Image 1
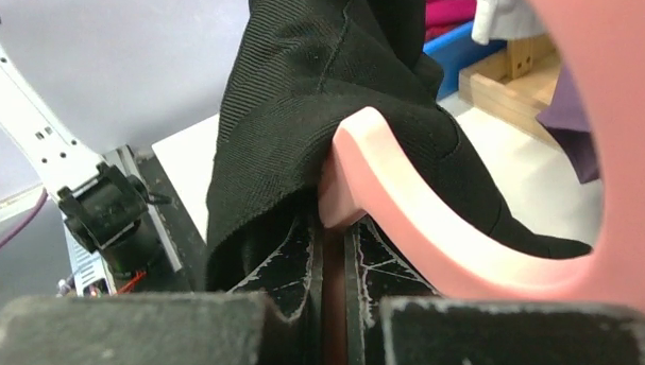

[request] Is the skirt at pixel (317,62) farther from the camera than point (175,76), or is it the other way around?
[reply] point (175,76)
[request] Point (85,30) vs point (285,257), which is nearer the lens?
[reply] point (285,257)
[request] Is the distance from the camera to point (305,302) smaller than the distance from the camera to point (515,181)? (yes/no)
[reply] Yes
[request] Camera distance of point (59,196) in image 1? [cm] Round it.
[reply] 50
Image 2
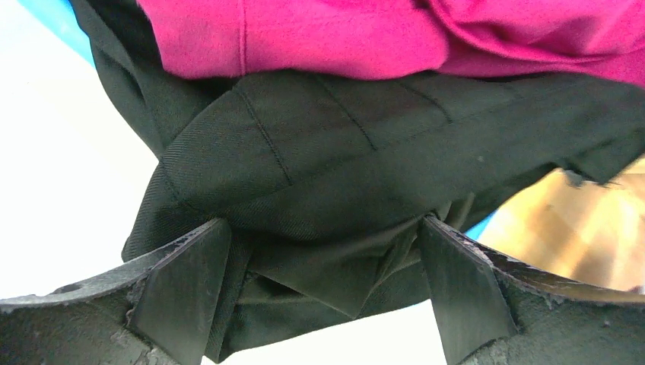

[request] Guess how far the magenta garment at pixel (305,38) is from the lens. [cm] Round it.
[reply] 15
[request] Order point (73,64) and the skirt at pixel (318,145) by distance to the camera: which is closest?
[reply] skirt at pixel (318,145)
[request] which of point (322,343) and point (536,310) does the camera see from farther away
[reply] point (322,343)
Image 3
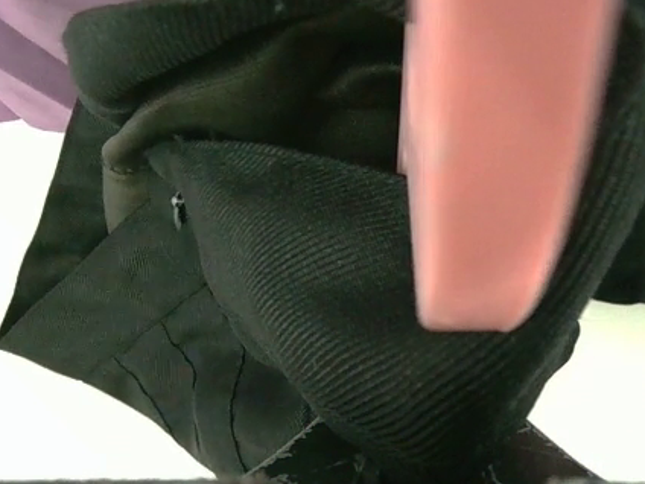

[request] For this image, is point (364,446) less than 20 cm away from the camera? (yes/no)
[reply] Yes
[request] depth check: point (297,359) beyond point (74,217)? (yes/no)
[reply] No
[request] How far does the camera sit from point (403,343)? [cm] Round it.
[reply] 8
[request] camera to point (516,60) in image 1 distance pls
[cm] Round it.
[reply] 74
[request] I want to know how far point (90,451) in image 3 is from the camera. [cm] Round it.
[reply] 54
